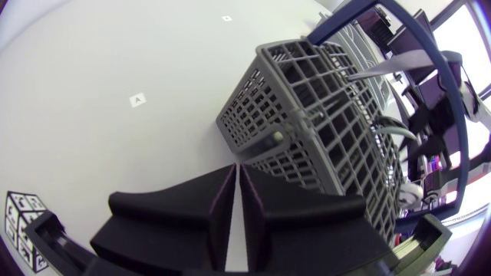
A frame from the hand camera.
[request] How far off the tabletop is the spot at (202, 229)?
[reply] About 138 millimeters.
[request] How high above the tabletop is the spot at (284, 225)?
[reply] About 147 millimeters.
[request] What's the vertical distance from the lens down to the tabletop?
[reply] About 187 millimeters.
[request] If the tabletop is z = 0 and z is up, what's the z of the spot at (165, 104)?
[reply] About 0 millimeters.
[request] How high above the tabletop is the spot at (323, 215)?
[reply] About 152 millimeters.
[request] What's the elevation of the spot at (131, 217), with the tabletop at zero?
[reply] About 128 millimeters.
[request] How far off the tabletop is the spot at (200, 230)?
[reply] About 138 millimeters.
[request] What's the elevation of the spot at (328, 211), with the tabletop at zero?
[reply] About 153 millimeters.
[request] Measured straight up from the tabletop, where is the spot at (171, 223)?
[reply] About 136 millimeters.
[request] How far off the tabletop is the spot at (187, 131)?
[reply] About 0 millimeters.
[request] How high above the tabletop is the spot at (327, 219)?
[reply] About 152 millimeters.
